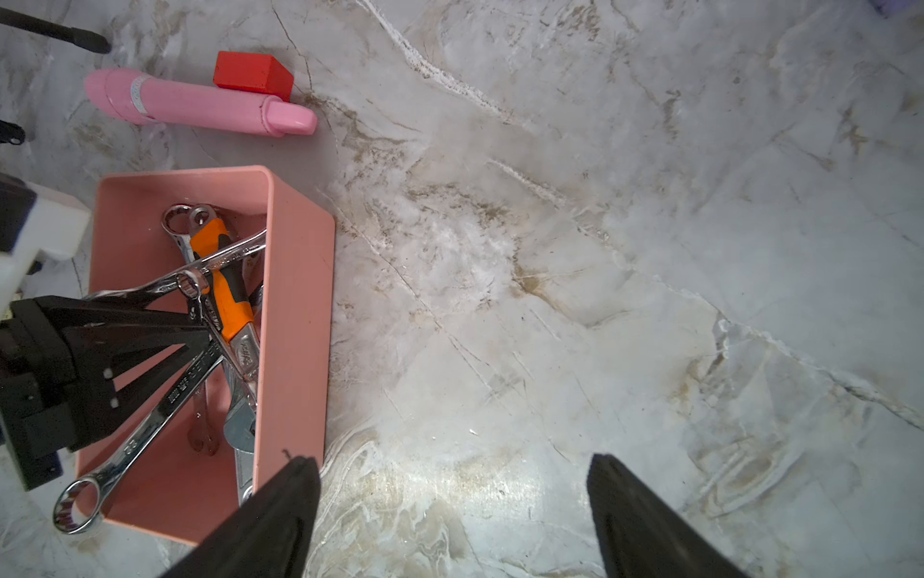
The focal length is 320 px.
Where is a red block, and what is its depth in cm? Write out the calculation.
Position in the image: (255, 73)
Edges: (250, 91), (259, 54)
Apparent size = √((259 − 250)² + (91 − 54)²) = 38 px
Actual size ≈ 3.1 cm
Distance from the camera = focal length × actual size ÷ apparent size = 320 × 3.1 ÷ 38 = 26.1 cm
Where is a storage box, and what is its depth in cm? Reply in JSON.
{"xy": [174, 496], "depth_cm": 24.5}
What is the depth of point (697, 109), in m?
0.23
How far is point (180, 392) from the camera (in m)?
0.25
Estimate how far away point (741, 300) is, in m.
0.22
